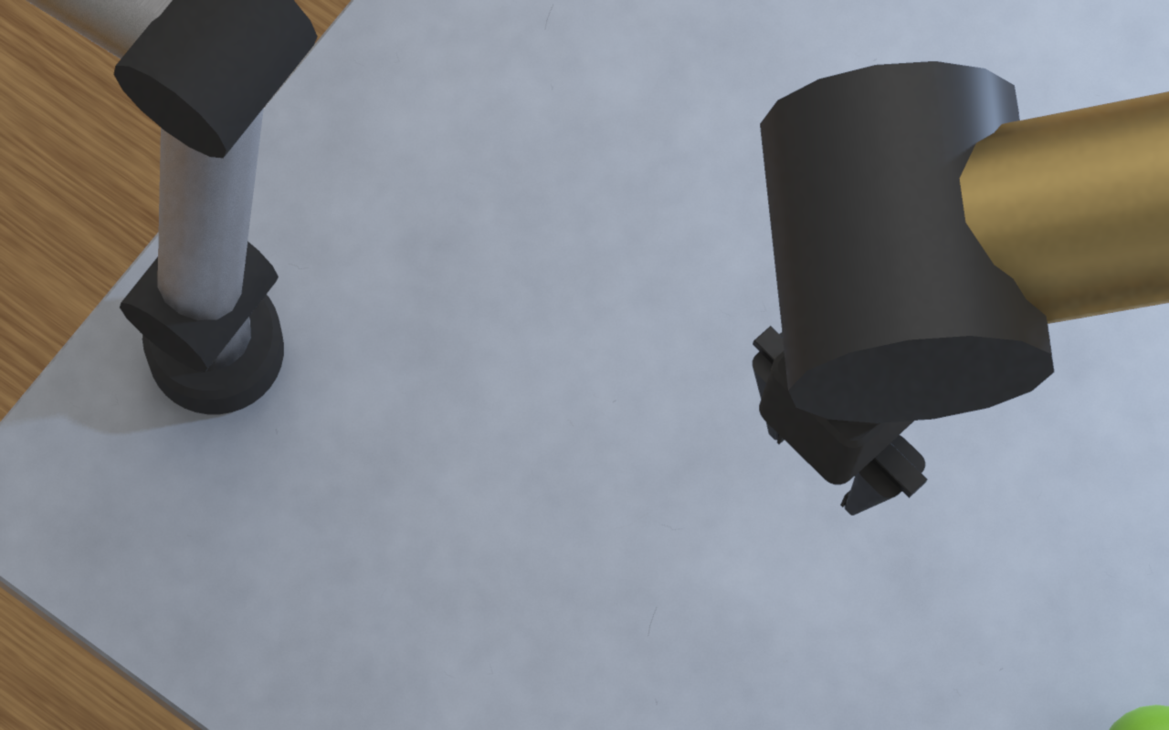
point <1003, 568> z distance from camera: 1.73 m
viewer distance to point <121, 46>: 1.31 m
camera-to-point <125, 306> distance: 1.65 m
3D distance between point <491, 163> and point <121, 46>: 0.52 m
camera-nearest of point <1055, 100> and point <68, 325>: point <1055, 100>
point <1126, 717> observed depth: 1.66 m
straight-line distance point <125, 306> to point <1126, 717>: 0.58 m
